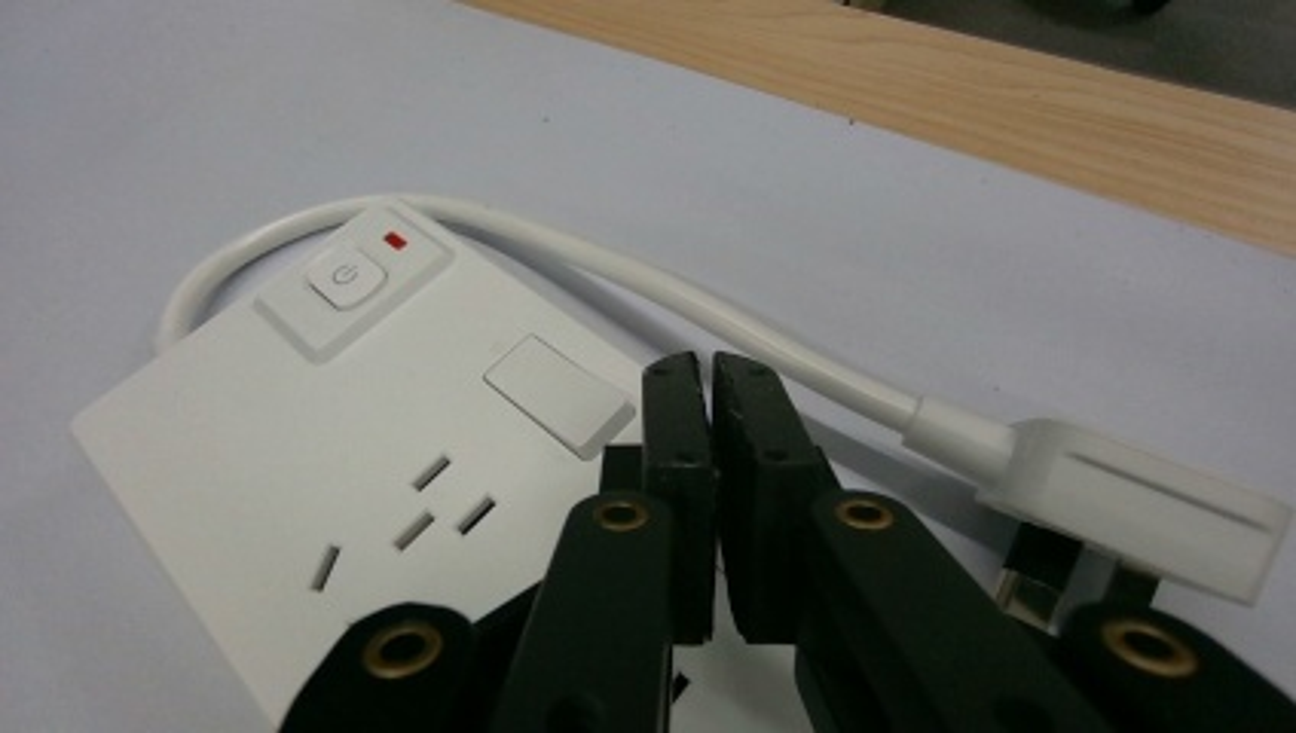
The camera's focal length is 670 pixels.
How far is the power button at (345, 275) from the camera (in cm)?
14.6
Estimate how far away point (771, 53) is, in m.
0.264
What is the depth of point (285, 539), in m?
0.116
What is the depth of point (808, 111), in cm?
20.9
